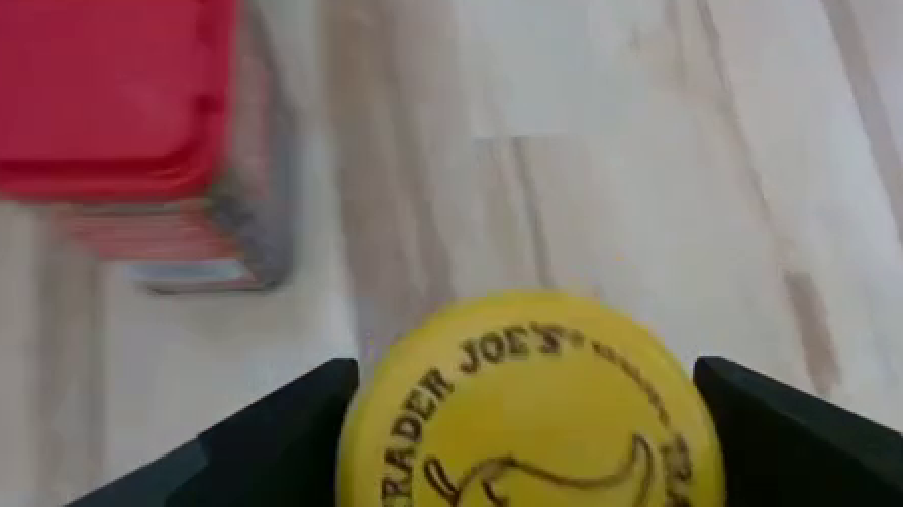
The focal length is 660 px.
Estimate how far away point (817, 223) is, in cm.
21.6
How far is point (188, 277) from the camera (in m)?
0.167
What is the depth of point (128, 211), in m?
0.120
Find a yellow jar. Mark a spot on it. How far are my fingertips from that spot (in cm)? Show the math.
Where the fingertips would meet: at (535, 393), depth ~ 11.0 cm
Yellow jar: at (532, 475), depth ~ 7.7 cm
Ahead = object depth - fingertip depth = 7.7 - 11.0 = -3.3 cm
Right of the fingertips ~ -0.3 cm
Down from the fingertips ~ 0.4 cm
Distance = sqrt(ahead**2 + right**2 + down**2) = sqrt((-3.3)**2 + (-0.3)**2 + 0.4**2) = 3.3 cm
